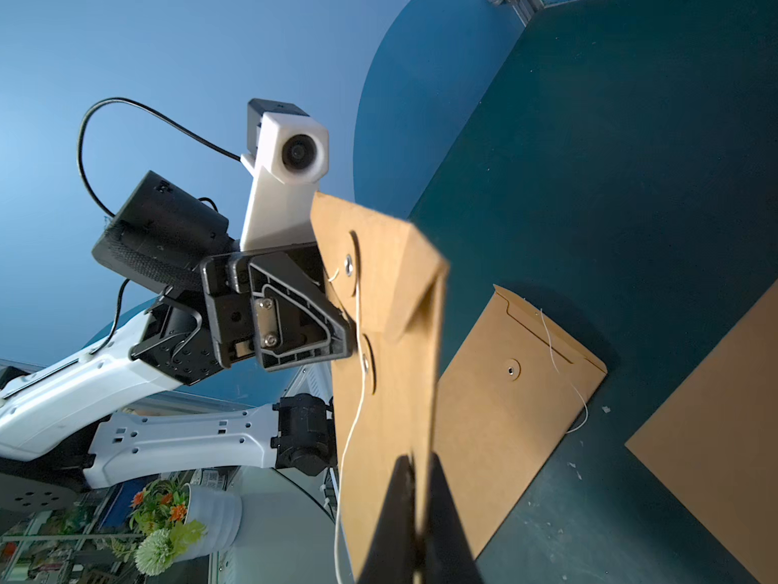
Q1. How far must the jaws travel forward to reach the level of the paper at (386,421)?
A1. 2.8 cm

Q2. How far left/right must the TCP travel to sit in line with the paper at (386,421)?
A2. left 1.0 cm

